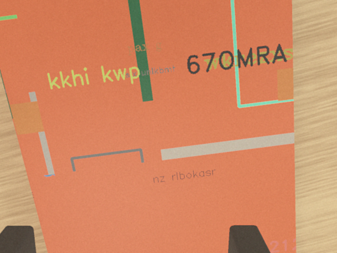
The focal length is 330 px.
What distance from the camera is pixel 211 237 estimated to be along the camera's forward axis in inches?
8.65

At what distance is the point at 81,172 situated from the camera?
0.203 m

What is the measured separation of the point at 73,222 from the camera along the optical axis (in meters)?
0.213

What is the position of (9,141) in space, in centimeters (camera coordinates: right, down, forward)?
(-11.0, 1.0, 22.7)

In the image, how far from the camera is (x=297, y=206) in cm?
25.0

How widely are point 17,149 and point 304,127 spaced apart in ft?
0.660

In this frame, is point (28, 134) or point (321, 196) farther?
point (321, 196)

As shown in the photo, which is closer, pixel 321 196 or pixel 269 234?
pixel 269 234

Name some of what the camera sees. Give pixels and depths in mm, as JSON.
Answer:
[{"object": "book", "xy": [152, 119], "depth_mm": 196}]

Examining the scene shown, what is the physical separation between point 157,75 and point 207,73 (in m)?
0.029

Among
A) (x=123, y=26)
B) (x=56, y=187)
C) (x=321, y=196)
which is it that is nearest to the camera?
(x=123, y=26)

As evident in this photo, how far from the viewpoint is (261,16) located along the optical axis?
182mm

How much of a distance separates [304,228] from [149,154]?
142mm

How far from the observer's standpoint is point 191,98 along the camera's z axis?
193 millimetres

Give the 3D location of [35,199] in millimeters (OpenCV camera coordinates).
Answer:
(-84, 46, 207)

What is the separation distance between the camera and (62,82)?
187mm

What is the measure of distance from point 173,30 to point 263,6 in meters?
0.051

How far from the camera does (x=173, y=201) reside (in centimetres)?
21.1
